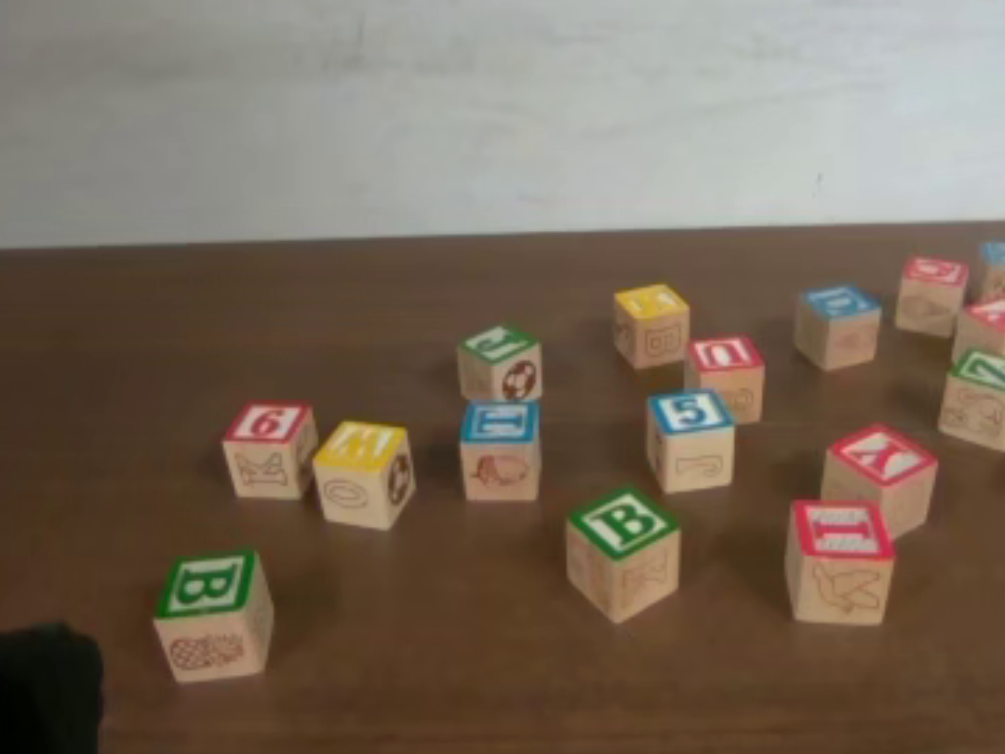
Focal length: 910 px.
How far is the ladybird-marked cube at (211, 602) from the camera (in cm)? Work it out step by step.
Physical size ≈ 4.0 cm
Edges: (205, 558), (222, 677)
Size in pixels = √((222 − 205)² + (677 − 558)²) = 120 px
Distance = focal length × physical size / size in pixels = 910 × 4.0 / 120 = 30.3 cm
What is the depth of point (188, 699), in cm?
30.2
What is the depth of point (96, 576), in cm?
35.7
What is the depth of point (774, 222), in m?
0.62
